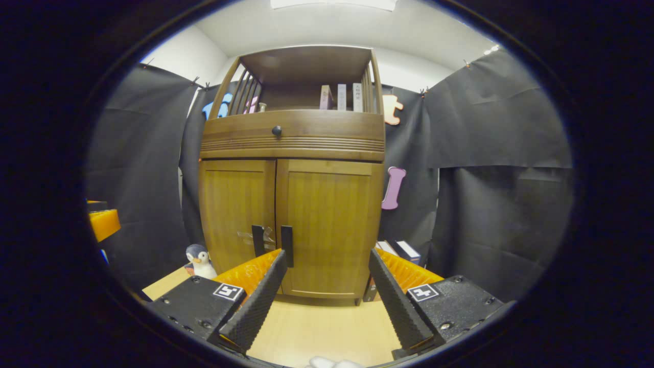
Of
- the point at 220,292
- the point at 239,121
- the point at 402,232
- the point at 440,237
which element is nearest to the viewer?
the point at 220,292

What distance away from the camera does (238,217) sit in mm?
425

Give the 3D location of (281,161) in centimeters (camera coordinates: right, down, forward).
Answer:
(-12.1, -7.7, 40.8)

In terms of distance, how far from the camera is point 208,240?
0.43 metres

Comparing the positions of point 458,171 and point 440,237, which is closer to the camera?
point 458,171

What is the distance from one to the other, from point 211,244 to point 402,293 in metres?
0.61

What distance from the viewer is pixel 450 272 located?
61.1 centimetres

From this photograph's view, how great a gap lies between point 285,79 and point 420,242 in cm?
148.5

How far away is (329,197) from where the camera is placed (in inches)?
16.32

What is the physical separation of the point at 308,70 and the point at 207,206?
81.8cm

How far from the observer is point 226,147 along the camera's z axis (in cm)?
39.6

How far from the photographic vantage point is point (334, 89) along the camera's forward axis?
29.28 inches

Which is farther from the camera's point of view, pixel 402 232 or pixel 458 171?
pixel 402 232

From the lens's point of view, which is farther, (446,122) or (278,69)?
(446,122)

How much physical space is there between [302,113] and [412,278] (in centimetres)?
45.5

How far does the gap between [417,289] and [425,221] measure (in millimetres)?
1144

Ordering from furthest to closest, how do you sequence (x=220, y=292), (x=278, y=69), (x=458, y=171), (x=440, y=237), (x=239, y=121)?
(x=440, y=237)
(x=458, y=171)
(x=278, y=69)
(x=239, y=121)
(x=220, y=292)

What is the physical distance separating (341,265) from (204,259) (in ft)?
1.83

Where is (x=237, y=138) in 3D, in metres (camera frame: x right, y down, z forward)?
(-0.262, -0.162, 0.397)

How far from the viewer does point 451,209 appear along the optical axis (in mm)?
752

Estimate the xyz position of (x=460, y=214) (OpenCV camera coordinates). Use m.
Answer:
(0.709, 0.165, 0.650)

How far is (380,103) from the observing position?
1.347ft

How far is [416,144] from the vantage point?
3.205ft
